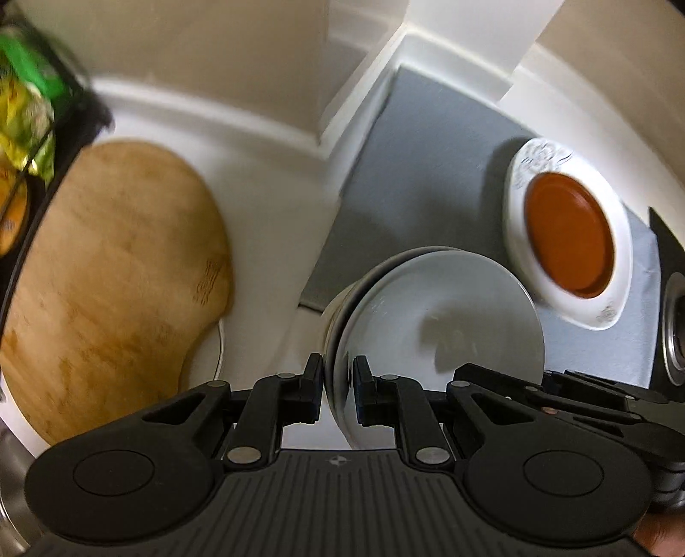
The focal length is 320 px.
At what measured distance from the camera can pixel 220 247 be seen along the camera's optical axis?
0.27 metres

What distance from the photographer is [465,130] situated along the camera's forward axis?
1.077 feet

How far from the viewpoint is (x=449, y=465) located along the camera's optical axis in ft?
0.18

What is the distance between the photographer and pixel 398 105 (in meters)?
0.32

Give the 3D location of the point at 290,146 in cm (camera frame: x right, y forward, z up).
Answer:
(-4.9, 26.6, 12.6)

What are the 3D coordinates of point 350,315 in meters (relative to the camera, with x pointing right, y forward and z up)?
(0.003, 0.146, -0.013)

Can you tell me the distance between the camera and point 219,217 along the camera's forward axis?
0.28 metres

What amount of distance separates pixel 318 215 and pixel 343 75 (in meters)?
0.14

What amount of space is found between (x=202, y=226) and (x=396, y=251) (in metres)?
0.19

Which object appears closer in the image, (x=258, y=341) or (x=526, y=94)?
(x=258, y=341)

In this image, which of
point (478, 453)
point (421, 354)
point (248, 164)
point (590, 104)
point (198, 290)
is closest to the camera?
point (478, 453)

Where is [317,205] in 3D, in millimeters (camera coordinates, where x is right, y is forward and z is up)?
(-27, 306, 80)

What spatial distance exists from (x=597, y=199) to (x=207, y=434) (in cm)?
47.4

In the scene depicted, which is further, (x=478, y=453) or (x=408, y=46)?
(x=408, y=46)

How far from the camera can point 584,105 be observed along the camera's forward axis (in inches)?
14.39

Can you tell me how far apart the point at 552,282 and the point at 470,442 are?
1.004 feet

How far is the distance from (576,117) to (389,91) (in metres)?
0.35

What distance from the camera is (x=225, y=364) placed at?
275 millimetres

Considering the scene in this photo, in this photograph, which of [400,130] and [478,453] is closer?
[478,453]

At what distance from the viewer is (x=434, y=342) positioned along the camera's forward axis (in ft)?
0.61

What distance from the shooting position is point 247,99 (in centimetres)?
23.2

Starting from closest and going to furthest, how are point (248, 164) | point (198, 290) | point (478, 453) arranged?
point (478, 453)
point (198, 290)
point (248, 164)

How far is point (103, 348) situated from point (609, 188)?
63.8 cm
